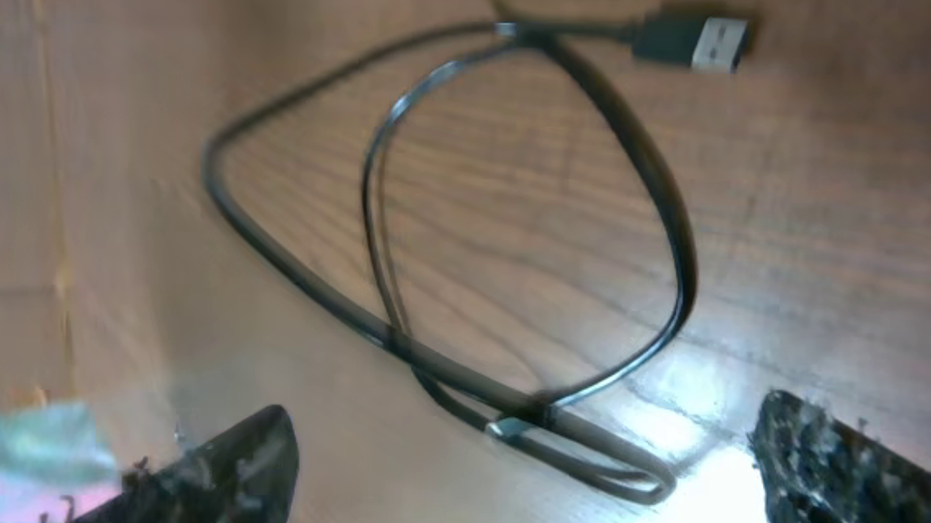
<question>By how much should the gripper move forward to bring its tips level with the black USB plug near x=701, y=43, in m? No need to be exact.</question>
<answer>Roughly 0.10 m ahead of the tips.</answer>
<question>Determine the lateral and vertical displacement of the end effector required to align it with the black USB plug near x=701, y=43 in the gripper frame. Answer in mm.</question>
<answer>It's 57 mm to the right and 65 mm up.</answer>
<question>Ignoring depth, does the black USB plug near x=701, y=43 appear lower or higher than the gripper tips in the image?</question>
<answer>In the image, the black USB plug near x=701, y=43 appears higher than the gripper tips.</answer>
